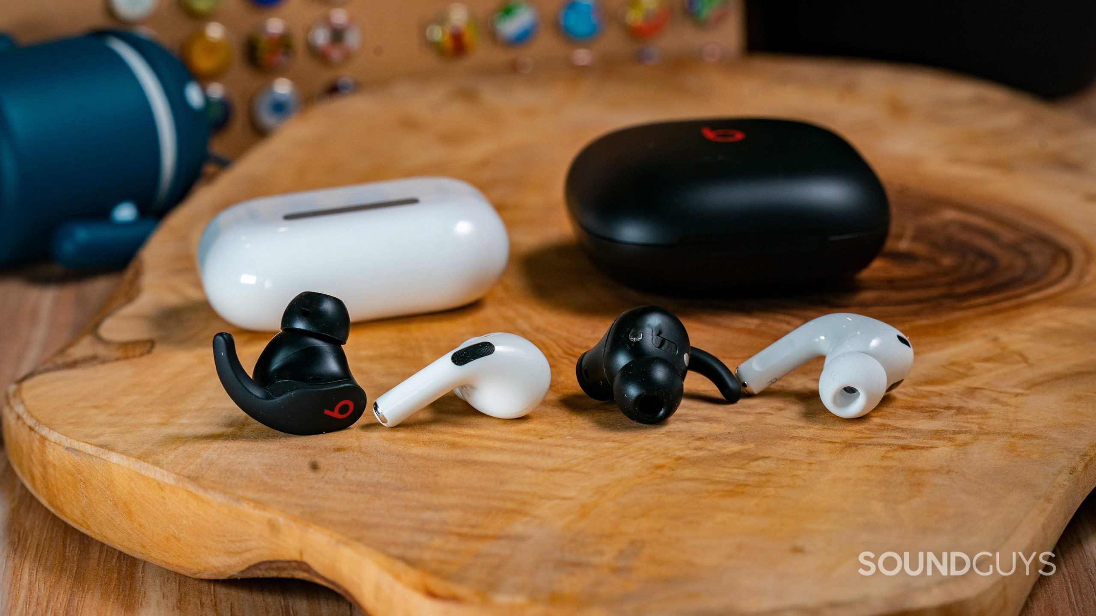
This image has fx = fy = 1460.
Before the grasp: does the black earbud near (x=648, y=365) fit within a 6 centimeters grip aperture? Answer: Yes.
Do you know how wide the white airpods pro earbud near (x=845, y=361) is? Answer: 1.8 centimeters.
If you measured the white charging case near (x=353, y=250) with a tape, what would you get along its longest side? Answer: 6.0 centimeters.
The white airpods pro earbud near (x=845, y=361) — real length? Answer: 3.0 centimeters.
What's the range from the camera to the black charging case near (x=727, y=206)? Answer: 28.5 centimeters.
